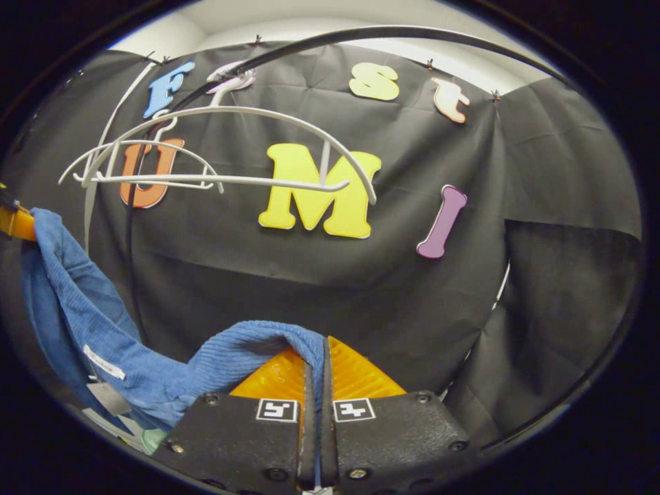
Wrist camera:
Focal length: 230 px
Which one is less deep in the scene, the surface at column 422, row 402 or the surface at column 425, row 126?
surface at column 422, row 402
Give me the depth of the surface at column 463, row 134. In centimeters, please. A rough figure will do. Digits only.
65
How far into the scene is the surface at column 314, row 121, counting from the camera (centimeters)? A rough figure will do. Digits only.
62
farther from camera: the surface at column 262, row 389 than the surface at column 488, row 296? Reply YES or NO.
NO.
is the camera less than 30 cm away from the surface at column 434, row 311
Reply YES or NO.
NO.
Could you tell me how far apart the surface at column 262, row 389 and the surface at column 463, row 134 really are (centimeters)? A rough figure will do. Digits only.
100
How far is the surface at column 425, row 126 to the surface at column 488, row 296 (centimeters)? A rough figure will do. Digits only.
83
